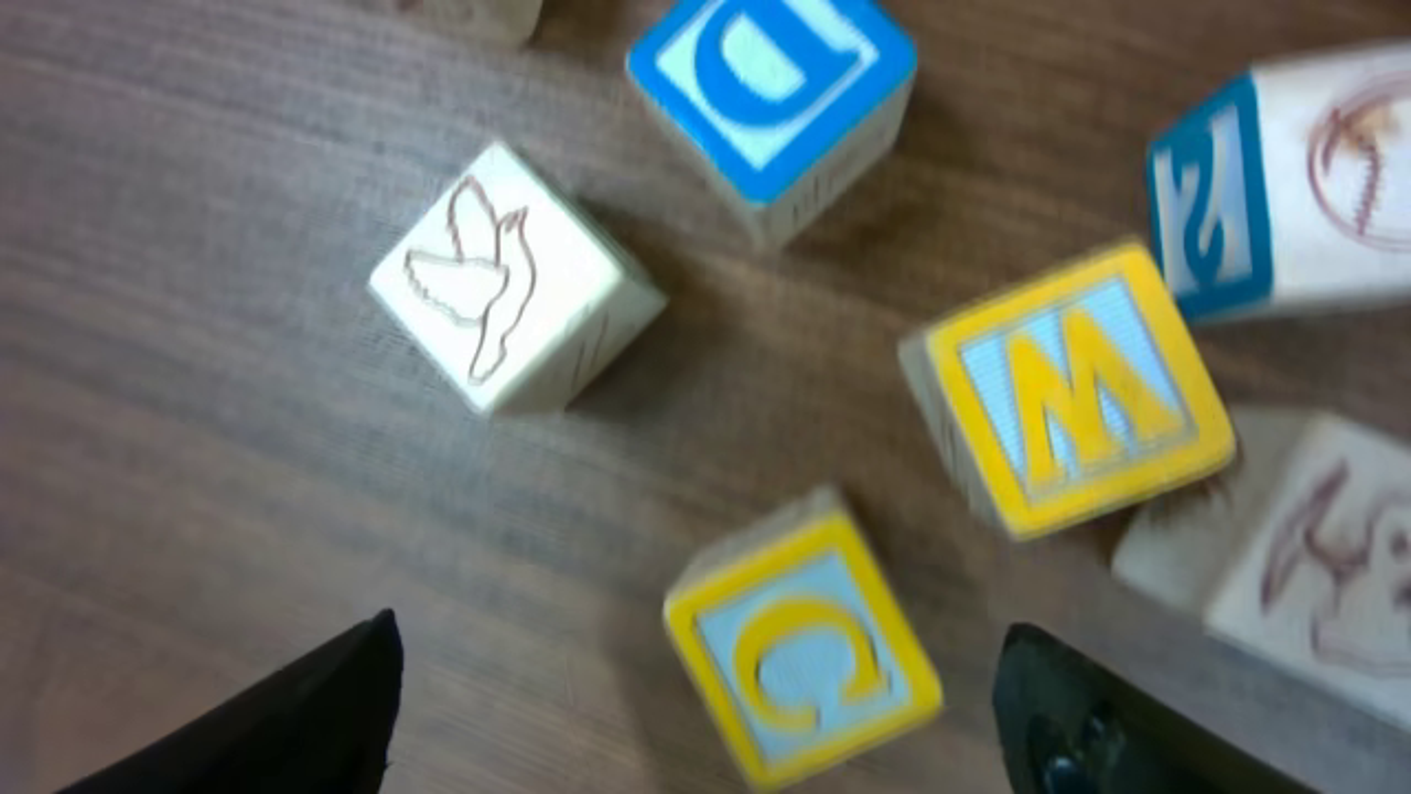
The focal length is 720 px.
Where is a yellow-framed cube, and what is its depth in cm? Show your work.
Location: (801, 651)
Opposite edges: (701, 696), (892, 594)
Span in the image = sqrt((892 - 701)^2 + (696 - 594)^2) = 217 px
Real span ≈ 3.0 cm
Distance = focal length * real span / span in the image = 720 * 3.0 / 217 = 10.0 cm
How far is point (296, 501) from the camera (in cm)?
14.2
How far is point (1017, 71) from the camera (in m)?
0.120
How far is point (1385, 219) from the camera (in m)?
0.086
